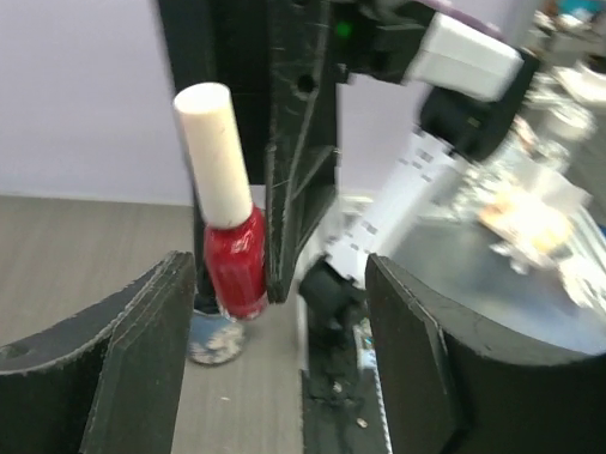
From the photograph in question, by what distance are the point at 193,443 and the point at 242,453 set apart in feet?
0.20

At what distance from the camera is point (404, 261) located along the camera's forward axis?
800 millimetres

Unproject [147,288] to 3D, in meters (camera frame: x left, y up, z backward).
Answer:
(0.036, -0.014, -0.110)

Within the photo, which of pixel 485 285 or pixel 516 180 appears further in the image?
pixel 516 180

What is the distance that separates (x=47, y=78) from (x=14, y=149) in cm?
16.4

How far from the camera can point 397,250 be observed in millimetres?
814

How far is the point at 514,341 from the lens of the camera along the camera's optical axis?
0.263 feet

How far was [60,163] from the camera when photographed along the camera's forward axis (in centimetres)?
81.1

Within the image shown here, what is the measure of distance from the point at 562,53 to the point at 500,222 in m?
0.34

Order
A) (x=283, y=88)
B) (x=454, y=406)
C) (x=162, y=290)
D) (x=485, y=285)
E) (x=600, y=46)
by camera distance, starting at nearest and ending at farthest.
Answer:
(x=454, y=406), (x=162, y=290), (x=283, y=88), (x=485, y=285), (x=600, y=46)

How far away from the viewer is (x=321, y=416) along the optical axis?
0.60 meters

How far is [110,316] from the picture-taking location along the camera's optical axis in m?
0.09

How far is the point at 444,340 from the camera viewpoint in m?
0.08

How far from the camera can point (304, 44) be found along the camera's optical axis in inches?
6.90

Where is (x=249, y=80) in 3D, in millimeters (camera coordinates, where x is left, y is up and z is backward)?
(23, 64, -203)

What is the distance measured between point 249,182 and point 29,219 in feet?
2.27

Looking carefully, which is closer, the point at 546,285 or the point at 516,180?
the point at 546,285

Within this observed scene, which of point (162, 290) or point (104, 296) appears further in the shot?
point (104, 296)

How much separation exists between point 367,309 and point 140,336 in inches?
20.54

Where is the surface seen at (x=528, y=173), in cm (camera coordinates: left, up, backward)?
(-40.2, 9.6, -83.9)

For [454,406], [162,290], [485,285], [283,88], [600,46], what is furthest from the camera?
[600,46]

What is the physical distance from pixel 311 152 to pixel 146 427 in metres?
0.13

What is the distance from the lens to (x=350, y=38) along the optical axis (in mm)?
300
